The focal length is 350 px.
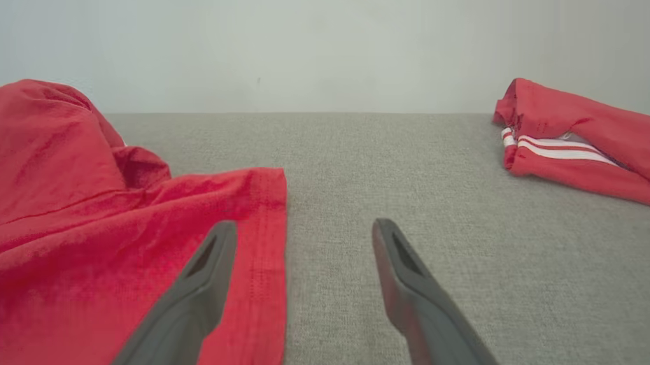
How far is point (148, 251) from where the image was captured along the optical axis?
19.0 centimetres

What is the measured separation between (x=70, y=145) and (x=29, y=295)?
0.09 metres

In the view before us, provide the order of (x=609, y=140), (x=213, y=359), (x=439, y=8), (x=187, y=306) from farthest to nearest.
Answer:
1. (x=439, y=8)
2. (x=609, y=140)
3. (x=213, y=359)
4. (x=187, y=306)

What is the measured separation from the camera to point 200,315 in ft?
0.26

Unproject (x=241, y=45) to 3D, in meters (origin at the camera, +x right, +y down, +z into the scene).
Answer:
(-0.132, -0.214, 0.562)

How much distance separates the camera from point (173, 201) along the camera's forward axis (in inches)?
7.65

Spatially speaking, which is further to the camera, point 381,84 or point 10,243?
point 381,84

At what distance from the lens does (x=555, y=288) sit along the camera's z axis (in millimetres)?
188

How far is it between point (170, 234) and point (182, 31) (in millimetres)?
469

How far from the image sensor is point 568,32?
0.52 meters

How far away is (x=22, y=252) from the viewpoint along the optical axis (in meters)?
0.16

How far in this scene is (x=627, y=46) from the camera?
52.4 centimetres

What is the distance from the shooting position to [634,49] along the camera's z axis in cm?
52.4

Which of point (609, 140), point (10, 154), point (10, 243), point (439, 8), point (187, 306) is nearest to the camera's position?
point (187, 306)

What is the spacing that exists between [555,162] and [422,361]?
27.0cm

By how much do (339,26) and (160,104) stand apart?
0.33 metres

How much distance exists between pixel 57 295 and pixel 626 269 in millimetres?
325

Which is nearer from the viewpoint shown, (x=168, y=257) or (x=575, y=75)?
(x=168, y=257)

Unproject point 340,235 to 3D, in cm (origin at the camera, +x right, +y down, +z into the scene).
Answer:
(1.0, 3.4, 21.8)

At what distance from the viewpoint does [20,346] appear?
15.0 cm

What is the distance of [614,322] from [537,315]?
0.04 meters

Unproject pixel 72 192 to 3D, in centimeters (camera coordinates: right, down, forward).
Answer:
(-14.9, 0.6, 19.8)

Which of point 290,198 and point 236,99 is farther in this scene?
point 236,99
